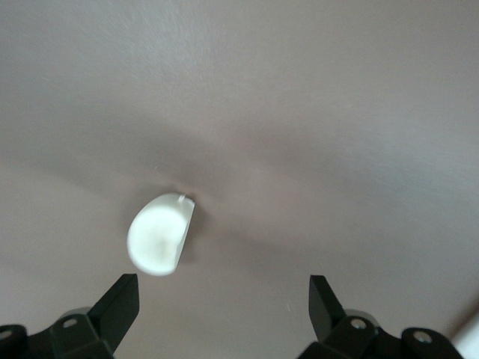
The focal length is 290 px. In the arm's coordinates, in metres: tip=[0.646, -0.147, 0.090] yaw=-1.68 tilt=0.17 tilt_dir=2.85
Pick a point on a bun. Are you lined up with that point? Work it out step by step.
Bun: at (161, 234)
Going straight down, the gripper lands at: (233, 227)
Gap right in the picture ≈ -0.054 m
Gap up in the picture ≈ 0.007 m (measured in the arm's xy plane; from this camera angle, the point appears below the landing spot)
Picture right, in the arm's axes = (cos(yaw), sin(yaw)) = (cos(-1.68), sin(-1.68)) = (-0.109, -0.994)
Picture up, in the arm's axes = (-sin(yaw), cos(yaw)) = (0.994, -0.109)
Move = gap right · picture right + gap up · picture up = -0.054 · (-0.109, -0.994) + 0.007 · (0.994, -0.109) = (0.013, 0.053) m
New position = tip + move = (0.646, -0.147) + (0.013, 0.053) = (0.659, -0.094) m
Distance to move = √(0.013² + 0.053²) = 0.055 m
Lined up (within 0.02 m)? 0.055 ≥ 0.02, so no
